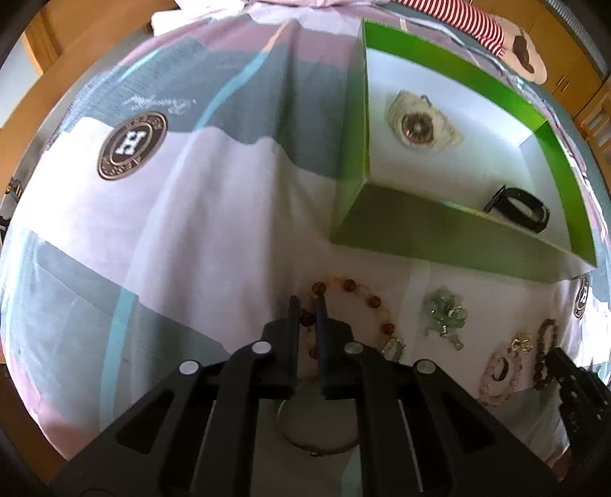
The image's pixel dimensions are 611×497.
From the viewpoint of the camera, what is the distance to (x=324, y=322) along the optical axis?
0.318 feet

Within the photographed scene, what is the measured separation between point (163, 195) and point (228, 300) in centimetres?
8.9

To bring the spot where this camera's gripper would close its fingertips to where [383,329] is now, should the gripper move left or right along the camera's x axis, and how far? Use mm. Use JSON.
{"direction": "right", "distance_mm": 48}

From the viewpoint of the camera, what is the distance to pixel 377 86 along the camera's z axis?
0.657 feet

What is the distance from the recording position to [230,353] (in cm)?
11.8

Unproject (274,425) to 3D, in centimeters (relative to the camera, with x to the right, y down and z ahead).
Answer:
(-1.8, 10.8, 10.7)

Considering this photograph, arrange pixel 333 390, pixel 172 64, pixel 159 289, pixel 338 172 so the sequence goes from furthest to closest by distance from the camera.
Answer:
pixel 172 64 → pixel 338 172 → pixel 159 289 → pixel 333 390

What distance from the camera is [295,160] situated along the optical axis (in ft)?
0.53

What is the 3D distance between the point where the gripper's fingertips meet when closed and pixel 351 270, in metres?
0.03

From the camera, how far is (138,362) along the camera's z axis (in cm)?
10.4

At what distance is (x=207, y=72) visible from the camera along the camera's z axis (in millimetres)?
192

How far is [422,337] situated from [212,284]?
135mm

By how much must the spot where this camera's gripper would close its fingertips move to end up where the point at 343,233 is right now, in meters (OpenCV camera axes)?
(0.021, -0.040, -0.006)

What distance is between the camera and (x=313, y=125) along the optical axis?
0.17 m

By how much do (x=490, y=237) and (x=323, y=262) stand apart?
0.10m

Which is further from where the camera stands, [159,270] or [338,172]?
[338,172]

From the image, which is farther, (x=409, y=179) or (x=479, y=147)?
(x=479, y=147)

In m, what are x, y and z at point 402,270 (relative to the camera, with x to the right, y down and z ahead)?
(0.063, 0.017, 0.143)

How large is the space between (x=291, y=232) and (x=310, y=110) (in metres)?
0.12

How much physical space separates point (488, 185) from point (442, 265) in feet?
0.38

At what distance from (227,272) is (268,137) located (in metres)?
0.10

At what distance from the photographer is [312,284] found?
0.14m

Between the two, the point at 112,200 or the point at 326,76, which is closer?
the point at 112,200

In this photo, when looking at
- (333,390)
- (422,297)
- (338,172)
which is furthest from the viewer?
(338,172)

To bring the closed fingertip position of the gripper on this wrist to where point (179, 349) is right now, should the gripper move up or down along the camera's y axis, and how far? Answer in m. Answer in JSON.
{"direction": "down", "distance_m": 0.027}

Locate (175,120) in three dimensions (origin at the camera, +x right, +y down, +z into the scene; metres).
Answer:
(-0.118, -0.111, 0.168)

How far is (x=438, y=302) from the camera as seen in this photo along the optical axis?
0.14 m
